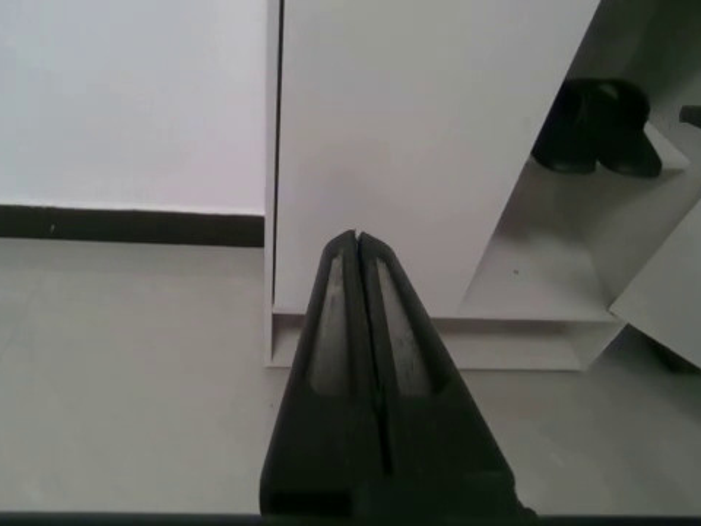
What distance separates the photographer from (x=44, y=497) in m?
0.542

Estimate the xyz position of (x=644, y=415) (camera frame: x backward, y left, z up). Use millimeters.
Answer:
(-766, -456, -238)

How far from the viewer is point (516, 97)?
0.436 metres

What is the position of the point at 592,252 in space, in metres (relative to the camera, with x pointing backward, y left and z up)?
(-0.757, -0.370, 0.017)

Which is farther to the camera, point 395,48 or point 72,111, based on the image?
point 72,111

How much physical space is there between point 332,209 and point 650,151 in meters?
0.364

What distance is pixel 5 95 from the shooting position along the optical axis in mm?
644

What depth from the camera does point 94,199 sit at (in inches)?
30.18

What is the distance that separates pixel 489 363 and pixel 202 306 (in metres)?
0.474

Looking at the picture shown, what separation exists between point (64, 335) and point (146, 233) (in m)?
0.217

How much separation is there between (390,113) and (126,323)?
1.740ft

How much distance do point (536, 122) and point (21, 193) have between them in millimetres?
771

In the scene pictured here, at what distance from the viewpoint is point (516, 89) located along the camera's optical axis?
0.430 metres

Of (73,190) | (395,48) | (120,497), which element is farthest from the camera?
(73,190)

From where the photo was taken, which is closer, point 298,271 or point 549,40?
point 549,40

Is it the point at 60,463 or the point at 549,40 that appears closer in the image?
the point at 549,40

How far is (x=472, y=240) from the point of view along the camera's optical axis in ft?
1.818

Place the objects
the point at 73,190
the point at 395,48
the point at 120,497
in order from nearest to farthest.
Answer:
the point at 395,48 → the point at 120,497 → the point at 73,190

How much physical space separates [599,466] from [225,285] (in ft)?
2.060

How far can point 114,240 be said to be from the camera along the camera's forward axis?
2.656 feet

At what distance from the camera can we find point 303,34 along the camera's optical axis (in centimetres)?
37.8

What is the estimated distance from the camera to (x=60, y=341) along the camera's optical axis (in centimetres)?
68.2

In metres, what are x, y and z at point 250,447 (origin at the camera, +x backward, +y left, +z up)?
(-0.623, 0.135, -0.246)
